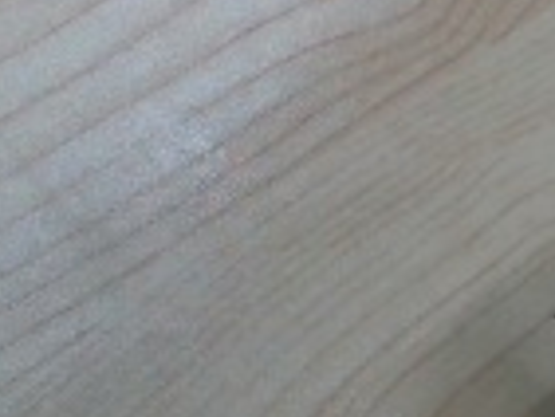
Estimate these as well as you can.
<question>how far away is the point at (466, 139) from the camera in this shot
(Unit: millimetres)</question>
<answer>The depth is 120 millimetres.</answer>
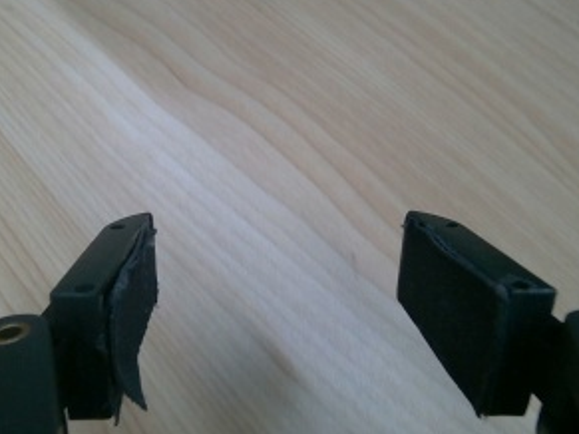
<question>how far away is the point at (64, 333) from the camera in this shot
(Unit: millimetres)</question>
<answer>The depth is 63 millimetres.</answer>
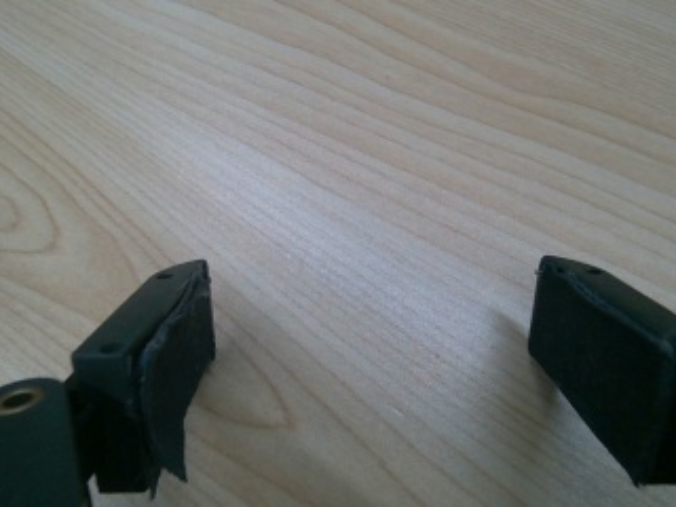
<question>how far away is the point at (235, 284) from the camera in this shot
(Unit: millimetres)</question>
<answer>The depth is 115 millimetres.</answer>
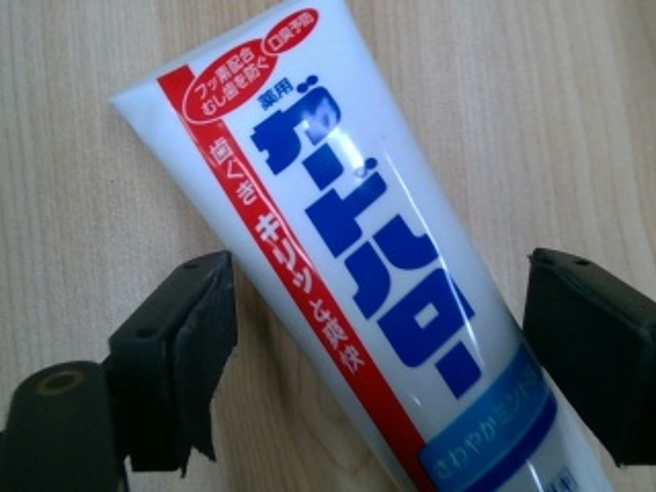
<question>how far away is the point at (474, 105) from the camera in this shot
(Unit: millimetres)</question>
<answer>The depth is 123 millimetres.</answer>
